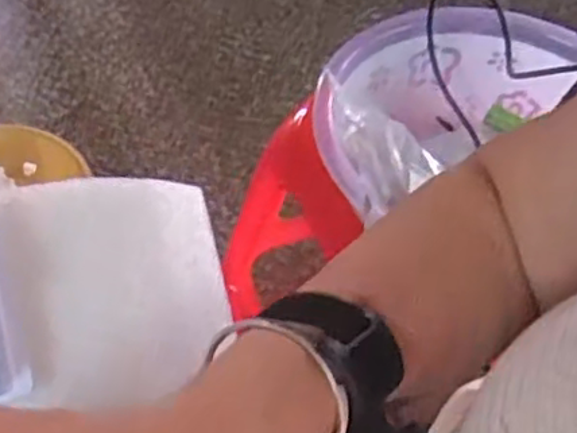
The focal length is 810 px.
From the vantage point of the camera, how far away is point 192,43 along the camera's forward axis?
1558 mm

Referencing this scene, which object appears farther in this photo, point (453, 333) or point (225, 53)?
point (225, 53)

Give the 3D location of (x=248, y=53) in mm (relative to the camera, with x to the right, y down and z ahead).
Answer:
(-80, -312, 1554)

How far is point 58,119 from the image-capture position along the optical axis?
1.384 m

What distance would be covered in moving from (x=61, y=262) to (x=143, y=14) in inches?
52.40

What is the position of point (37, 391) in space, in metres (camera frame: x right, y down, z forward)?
(-0.103, 0.072, 0.322)

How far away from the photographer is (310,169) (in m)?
0.854

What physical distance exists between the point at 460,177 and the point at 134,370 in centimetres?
17.5

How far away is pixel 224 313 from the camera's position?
385 mm

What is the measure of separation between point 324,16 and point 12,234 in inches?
52.88

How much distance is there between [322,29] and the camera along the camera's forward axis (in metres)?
1.616

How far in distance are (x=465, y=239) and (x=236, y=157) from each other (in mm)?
1024

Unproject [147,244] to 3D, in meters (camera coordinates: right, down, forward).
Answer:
(-0.069, 0.014, 0.390)

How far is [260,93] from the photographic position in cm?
148.4

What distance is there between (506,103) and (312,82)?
0.748m

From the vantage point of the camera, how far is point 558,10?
186.3 centimetres

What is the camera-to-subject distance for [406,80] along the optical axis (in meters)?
0.793

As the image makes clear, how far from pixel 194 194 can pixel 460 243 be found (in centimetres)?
13.6

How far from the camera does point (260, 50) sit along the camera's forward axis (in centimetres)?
155.6
